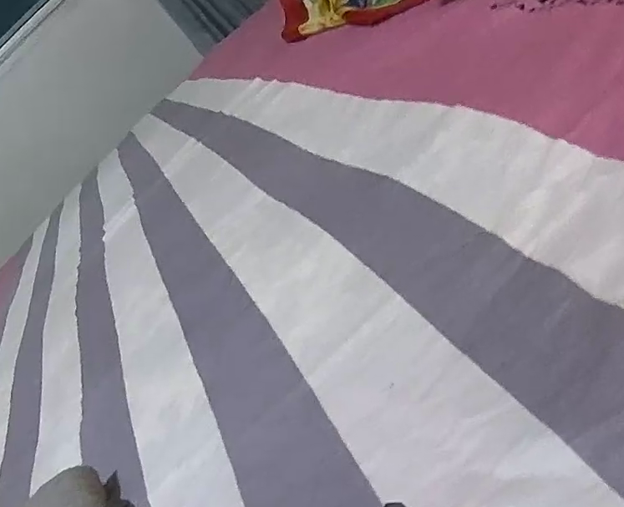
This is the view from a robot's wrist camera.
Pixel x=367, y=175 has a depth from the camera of 346 millimetres.
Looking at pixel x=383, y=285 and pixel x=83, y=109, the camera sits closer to pixel x=383, y=285.
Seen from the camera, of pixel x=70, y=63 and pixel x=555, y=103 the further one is pixel x=70, y=63.
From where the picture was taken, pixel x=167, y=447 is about 279 millimetres away.
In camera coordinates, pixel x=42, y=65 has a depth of 1710 millimetres.
